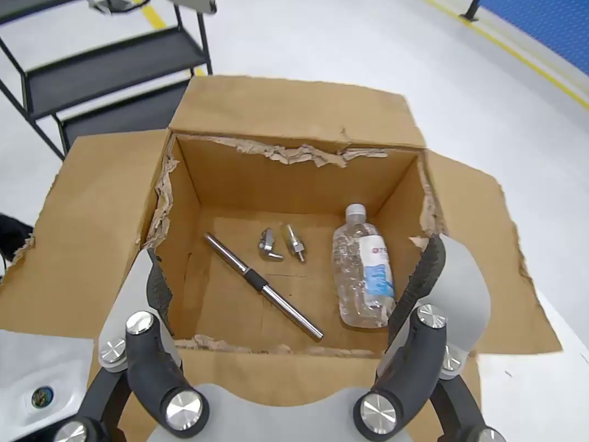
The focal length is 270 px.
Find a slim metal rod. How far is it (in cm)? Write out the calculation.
Pixel: (262, 284)
Edge pixels: (206, 235), (320, 339)
Size in pixels = sqrt((320 - 206)**2 + (339 - 235)**2) = 154 px
True size ~ 22.1 cm
Depth = focal length * true size / size in pixels = 270 * 22.1 / 154 = 38.7 cm
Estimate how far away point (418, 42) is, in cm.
194.2
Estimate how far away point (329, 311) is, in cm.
37.3
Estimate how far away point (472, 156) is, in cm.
140.2
